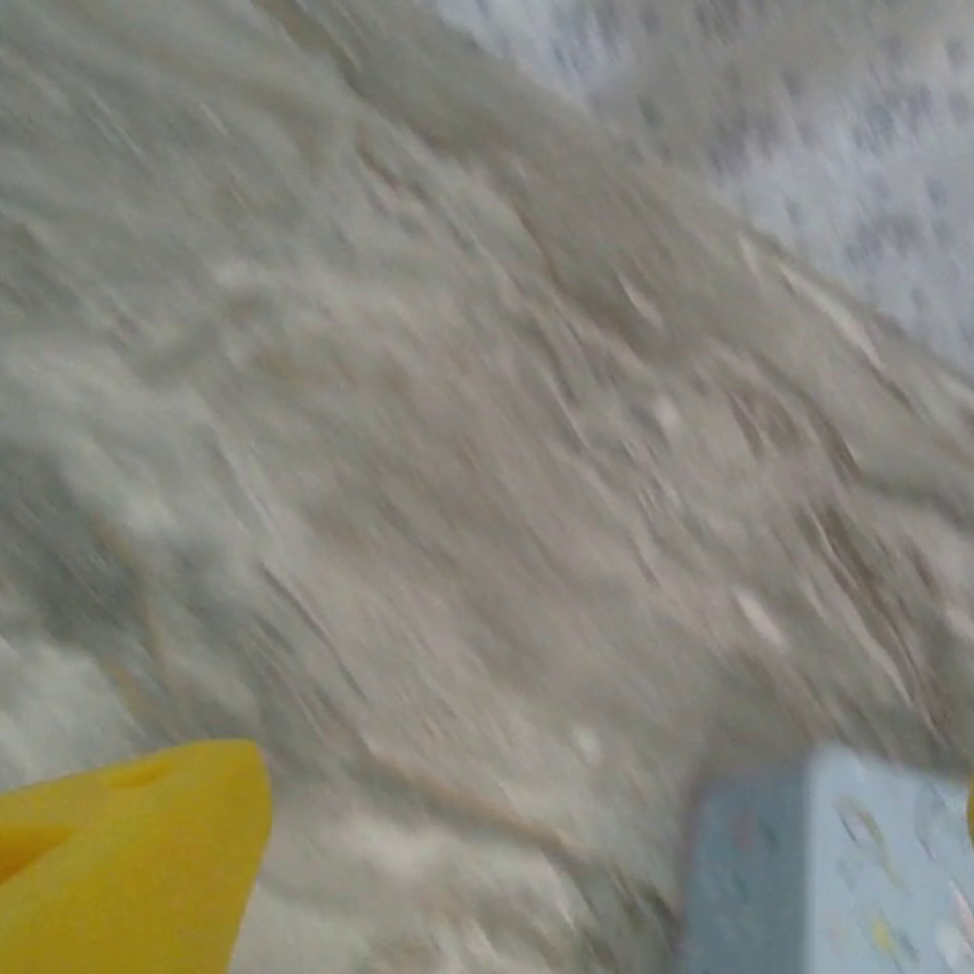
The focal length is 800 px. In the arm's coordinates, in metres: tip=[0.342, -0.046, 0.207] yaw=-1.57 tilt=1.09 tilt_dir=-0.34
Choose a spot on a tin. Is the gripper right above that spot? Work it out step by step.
Tin: at (843, 873)
Going straight down, the gripper lands at: (248, 880)
Offset right in the image ≈ 0.166 m
Offset up in the image ≈ 0.005 m
Image right, in the arm's axes = (cos(yaw), sin(yaw)) = (cos(-1.57), sin(-1.57)) = (0.001, -1.000)
Image up, in the arm's axes = (-sin(yaw), cos(yaw)) = (1.000, 0.001)
Move = offset right × image right + offset up × image up = 0.166 × (0.001, -1.000) + 0.005 × (1.000, 0.001) = (0.005, -0.166) m
New position = tip + move = (0.342, -0.046) + (0.005, -0.166) = (0.347, -0.212) m
Length of the move = √(0.005² + (-0.166)²) = 0.166 m
Lined up (within 0.02 m)? 0.166 ≥ 0.02, so no
